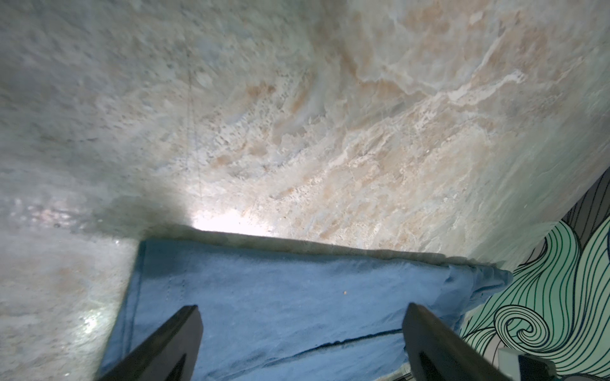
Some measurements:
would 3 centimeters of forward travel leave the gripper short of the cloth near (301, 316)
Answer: Yes.
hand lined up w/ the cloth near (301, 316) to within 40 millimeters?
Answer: No.
